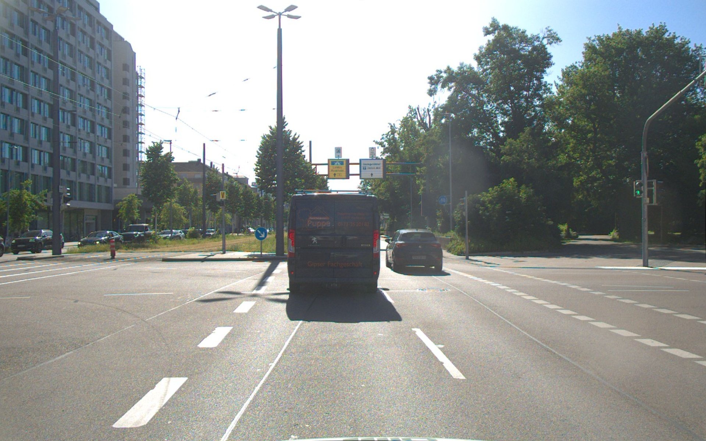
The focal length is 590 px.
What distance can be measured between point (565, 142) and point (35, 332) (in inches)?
2004

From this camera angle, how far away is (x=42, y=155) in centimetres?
6990

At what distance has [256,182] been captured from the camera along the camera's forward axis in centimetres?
3770

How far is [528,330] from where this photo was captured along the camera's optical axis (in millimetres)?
8613

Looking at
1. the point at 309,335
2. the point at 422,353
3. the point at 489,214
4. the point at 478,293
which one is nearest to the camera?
the point at 422,353

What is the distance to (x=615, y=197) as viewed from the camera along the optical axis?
57591mm

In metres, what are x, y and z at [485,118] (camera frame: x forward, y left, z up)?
(52.05, -11.07, 8.20)

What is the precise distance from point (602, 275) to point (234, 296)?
1117cm

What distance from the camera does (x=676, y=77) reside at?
50.4 m

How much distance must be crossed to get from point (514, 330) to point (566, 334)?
28.1 inches

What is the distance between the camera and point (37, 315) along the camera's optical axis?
9.66m

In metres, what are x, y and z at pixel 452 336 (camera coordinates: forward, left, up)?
(8.16, -1.30, -1.57)

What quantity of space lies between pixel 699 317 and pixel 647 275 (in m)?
8.35

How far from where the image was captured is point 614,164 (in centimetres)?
6149

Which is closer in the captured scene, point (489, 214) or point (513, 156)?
point (489, 214)

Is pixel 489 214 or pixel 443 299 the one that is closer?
pixel 443 299

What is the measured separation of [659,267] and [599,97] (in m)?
34.0

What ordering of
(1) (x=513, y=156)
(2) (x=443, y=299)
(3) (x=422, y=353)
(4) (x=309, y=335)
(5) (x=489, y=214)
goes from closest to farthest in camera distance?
(3) (x=422, y=353)
(4) (x=309, y=335)
(2) (x=443, y=299)
(5) (x=489, y=214)
(1) (x=513, y=156)

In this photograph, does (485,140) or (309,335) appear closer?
(309,335)

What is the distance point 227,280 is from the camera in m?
16.1

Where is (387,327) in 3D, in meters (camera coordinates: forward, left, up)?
(8.92, -0.44, -1.59)

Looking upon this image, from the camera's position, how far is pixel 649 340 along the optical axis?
306 inches

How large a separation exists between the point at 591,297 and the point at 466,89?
1760 inches
